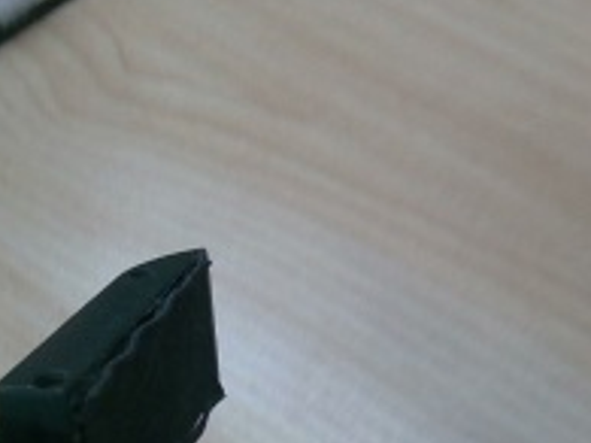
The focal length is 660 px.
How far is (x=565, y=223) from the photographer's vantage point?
0.605ft

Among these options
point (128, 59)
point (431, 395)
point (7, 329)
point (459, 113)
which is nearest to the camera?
point (431, 395)

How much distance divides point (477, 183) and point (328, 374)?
7.5 centimetres

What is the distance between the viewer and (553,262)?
0.583ft

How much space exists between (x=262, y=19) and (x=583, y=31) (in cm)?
11.8

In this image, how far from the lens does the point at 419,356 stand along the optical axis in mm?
168

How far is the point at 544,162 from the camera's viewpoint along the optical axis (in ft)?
0.647

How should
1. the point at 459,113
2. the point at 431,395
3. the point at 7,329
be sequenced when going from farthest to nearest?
the point at 459,113 > the point at 7,329 > the point at 431,395

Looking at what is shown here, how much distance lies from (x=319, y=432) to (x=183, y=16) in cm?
16.6

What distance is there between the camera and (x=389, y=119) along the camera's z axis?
21.5 cm

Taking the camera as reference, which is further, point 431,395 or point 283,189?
point 283,189

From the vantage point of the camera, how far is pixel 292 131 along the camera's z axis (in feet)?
0.714

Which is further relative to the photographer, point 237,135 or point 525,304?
point 237,135

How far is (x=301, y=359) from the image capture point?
0.173 meters

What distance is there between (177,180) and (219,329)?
0.175 ft

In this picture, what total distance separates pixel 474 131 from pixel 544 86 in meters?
0.033

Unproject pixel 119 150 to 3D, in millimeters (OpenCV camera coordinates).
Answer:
(-54, -22, 223)

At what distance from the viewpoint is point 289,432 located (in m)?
0.162

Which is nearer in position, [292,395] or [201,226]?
[292,395]

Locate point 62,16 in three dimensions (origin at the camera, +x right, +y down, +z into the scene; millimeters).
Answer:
(-84, -76, 265)

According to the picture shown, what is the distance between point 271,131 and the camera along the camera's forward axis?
219mm

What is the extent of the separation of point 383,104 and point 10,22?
14.3 centimetres

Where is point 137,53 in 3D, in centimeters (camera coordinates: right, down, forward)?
(-5.4, -5.9, 24.9)
